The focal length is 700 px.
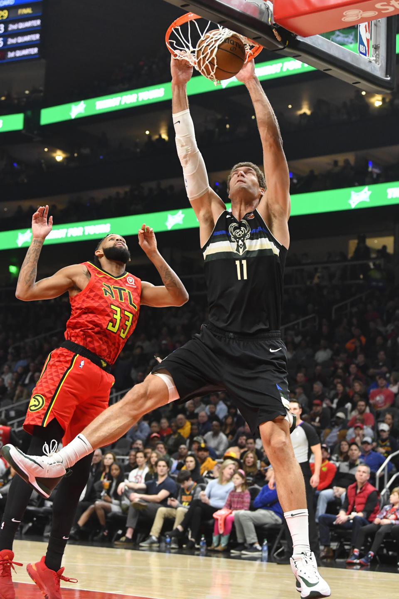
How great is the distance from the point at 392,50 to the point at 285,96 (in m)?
20.9

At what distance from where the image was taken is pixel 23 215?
2386cm

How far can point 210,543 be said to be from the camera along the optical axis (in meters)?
10.4

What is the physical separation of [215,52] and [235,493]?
274 inches

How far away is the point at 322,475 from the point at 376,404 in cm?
412

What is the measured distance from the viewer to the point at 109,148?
28.5 meters

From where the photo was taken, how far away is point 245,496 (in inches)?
385

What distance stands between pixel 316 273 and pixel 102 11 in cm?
1300

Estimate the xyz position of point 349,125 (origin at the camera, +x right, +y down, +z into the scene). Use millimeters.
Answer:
(4097, -4756, 19141)

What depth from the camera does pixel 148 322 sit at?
891 inches

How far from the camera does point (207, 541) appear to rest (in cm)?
1039

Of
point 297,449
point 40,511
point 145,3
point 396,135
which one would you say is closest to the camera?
point 297,449

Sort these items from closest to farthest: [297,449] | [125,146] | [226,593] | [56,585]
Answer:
1. [56,585]
2. [226,593]
3. [297,449]
4. [125,146]

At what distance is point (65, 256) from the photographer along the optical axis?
28.1 m

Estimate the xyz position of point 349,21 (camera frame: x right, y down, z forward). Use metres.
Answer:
(0.95, -1.77, 4.45)

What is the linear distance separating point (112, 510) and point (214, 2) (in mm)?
8848

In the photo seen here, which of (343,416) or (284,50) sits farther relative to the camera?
(343,416)

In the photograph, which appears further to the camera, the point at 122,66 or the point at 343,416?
the point at 122,66

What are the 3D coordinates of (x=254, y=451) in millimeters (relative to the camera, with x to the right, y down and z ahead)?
(862, 2385, 10961)

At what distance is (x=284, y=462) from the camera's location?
11.9ft

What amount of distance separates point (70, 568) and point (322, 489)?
14.5 ft

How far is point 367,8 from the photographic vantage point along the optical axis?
14.1ft

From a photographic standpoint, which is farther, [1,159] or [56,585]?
[1,159]
